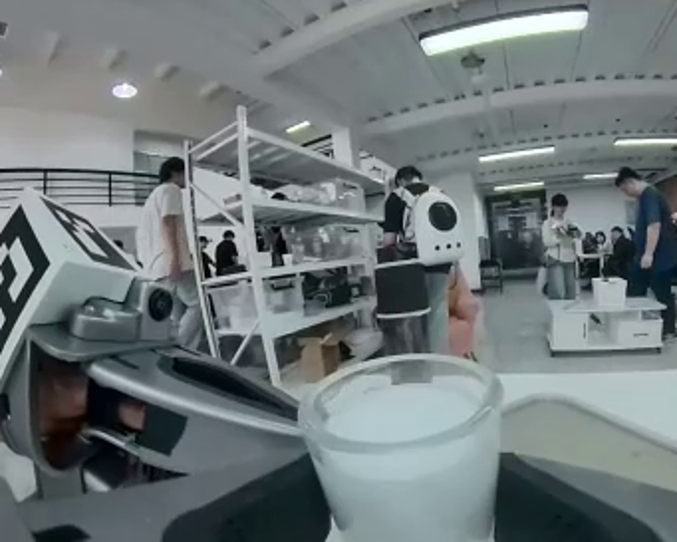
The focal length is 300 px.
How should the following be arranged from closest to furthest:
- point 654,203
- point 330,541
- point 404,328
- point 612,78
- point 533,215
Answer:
point 330,541 → point 404,328 → point 654,203 → point 612,78 → point 533,215

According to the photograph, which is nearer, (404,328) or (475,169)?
(404,328)

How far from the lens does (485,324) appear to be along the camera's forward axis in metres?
3.35

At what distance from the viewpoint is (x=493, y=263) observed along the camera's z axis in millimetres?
4895

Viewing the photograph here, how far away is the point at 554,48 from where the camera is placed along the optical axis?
210.0 cm

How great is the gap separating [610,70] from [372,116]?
2.93 metres

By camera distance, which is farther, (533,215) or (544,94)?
(533,215)

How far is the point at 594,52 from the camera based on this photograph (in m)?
1.97

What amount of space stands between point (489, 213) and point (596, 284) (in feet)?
10.62

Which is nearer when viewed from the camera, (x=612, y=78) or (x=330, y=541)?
(x=330, y=541)

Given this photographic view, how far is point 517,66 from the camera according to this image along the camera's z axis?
2.52m

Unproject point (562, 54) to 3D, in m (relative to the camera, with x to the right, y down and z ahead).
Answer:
(2.035, -2.259, 2.152)

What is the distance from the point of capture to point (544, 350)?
219.8 cm

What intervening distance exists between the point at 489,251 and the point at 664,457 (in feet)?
17.80

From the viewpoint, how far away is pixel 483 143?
15.449 feet

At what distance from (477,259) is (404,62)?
350.5 centimetres

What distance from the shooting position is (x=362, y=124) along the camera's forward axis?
4000 mm

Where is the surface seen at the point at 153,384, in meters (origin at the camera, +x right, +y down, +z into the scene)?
(-0.080, 0.045, 0.118)

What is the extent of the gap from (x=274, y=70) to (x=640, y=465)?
3111 mm

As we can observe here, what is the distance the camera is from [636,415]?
23.2 cm

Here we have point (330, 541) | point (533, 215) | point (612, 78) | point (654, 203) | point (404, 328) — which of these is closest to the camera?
point (330, 541)

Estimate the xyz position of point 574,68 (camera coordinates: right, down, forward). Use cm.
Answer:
(233.5, -229.7, 231.1)

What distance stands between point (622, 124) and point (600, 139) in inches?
20.26
